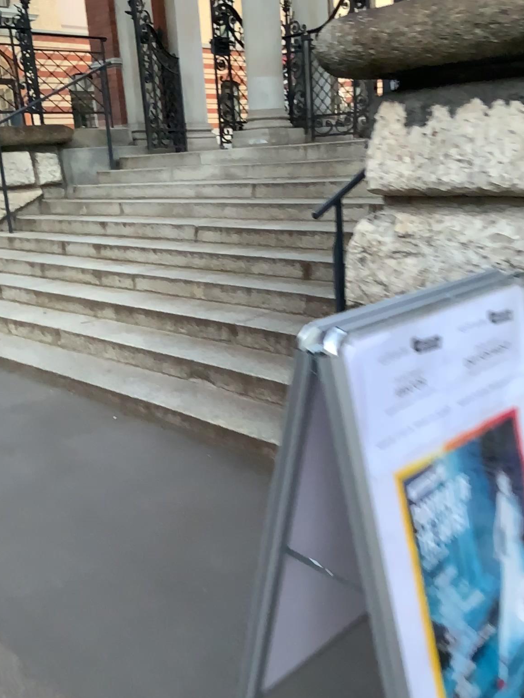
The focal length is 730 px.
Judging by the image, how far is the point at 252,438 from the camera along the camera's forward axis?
340cm

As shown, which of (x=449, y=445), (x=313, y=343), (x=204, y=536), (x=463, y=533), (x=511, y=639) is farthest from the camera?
(x=204, y=536)

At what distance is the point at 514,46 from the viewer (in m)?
2.09

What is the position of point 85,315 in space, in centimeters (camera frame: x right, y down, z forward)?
(-120, -22, 498)

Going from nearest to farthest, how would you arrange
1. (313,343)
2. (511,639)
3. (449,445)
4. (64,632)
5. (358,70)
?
(313,343)
(449,445)
(511,639)
(64,632)
(358,70)

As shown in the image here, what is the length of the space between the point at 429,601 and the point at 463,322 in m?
0.50

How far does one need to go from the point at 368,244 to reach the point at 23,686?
1.77 m

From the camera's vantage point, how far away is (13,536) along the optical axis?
278 centimetres

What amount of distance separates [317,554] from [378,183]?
60.6 inches

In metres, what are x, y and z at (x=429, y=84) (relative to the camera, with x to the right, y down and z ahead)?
(0.55, -0.87, 2.39)

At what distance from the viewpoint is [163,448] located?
349cm

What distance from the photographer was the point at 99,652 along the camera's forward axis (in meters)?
2.12

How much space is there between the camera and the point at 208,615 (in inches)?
89.6

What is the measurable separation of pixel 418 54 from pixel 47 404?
2826 millimetres

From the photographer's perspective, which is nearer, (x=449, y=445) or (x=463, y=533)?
(x=449, y=445)

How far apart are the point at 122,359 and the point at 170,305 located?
0.49 metres

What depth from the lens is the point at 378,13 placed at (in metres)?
2.36

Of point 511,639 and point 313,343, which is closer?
point 313,343

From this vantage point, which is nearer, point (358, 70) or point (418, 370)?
point (418, 370)

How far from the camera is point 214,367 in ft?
13.1

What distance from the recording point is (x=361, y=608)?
5.34 feet

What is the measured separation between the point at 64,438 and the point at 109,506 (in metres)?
0.81

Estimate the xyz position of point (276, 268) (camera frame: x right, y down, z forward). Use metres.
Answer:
(0.09, -0.52, 4.67)
